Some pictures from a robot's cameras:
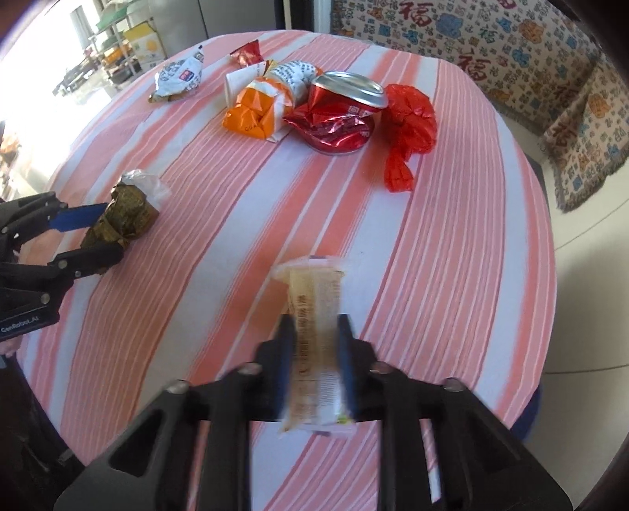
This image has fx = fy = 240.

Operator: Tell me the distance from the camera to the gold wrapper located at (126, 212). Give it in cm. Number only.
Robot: 12.8
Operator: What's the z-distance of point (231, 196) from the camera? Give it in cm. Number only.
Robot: 15.8
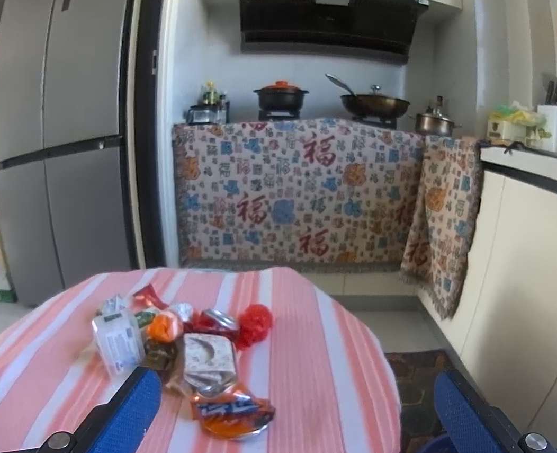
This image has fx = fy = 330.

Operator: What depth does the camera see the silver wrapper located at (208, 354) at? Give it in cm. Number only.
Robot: 39.3
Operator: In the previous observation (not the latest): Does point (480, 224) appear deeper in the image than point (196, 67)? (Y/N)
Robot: N.
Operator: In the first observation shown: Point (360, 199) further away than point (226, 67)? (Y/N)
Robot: N.
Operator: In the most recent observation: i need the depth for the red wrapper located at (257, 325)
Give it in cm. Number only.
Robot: 47.6
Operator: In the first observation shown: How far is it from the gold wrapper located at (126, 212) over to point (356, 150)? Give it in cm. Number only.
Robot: 17.4
